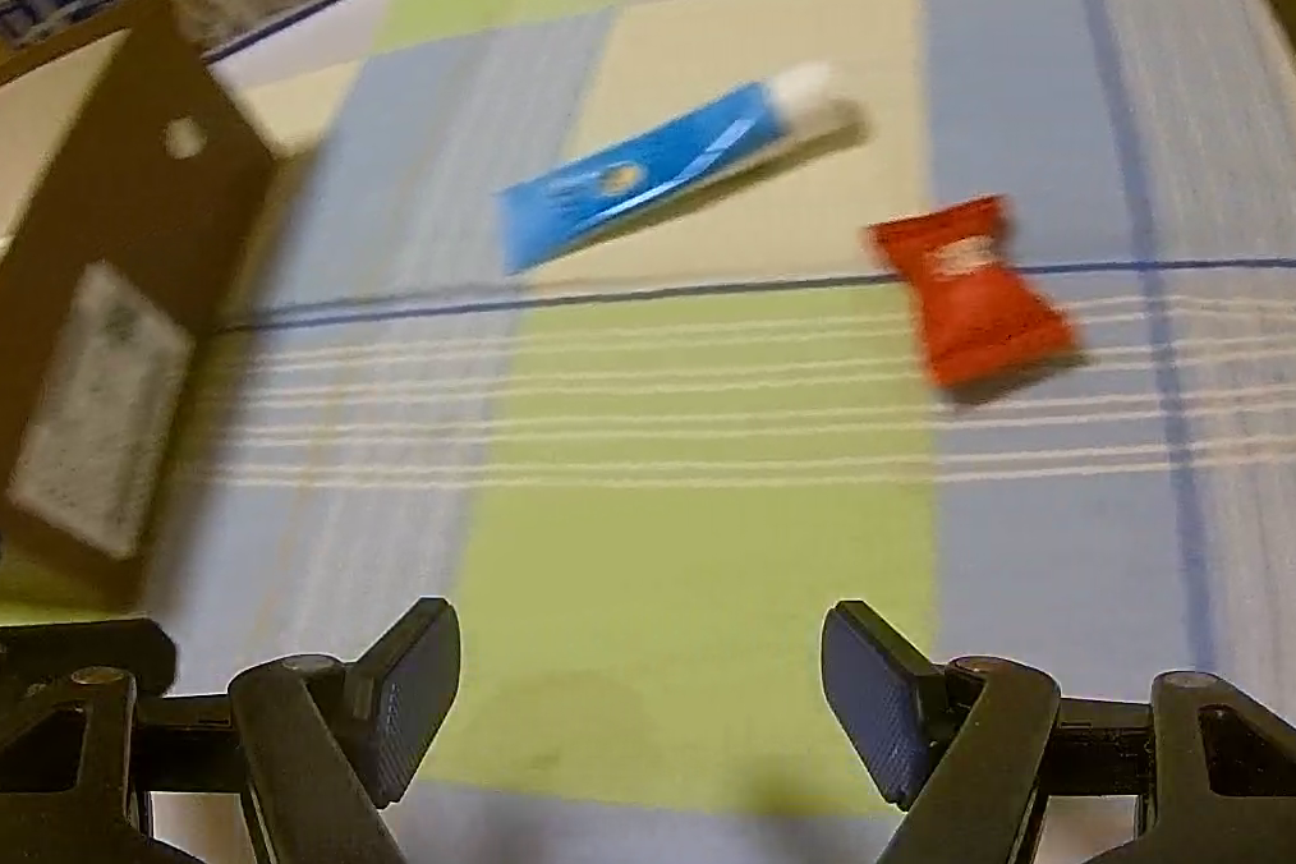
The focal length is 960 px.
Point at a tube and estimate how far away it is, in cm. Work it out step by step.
Location: (670, 160)
Opposite edges: (500, 239), (842, 88)
Apparent size = √((842 - 500)² + (239 - 88)²) = 374 px
True size ≈ 14.5 cm
Depth = focal length · true size / apparent size = 960 · 14.5 / 374 = 37.2 cm
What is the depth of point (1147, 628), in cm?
22.9
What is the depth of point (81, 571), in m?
0.31
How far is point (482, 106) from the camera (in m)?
0.43
